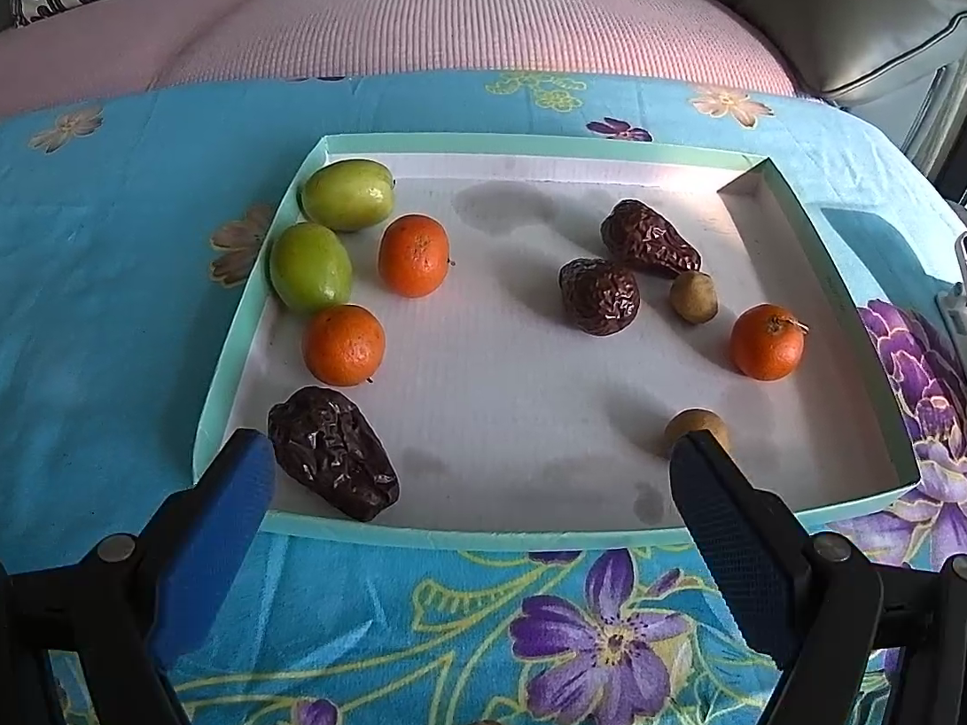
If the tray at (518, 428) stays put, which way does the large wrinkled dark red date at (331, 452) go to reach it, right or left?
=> right
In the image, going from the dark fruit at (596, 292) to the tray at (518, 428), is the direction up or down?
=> down
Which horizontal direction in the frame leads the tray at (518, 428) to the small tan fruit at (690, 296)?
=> right
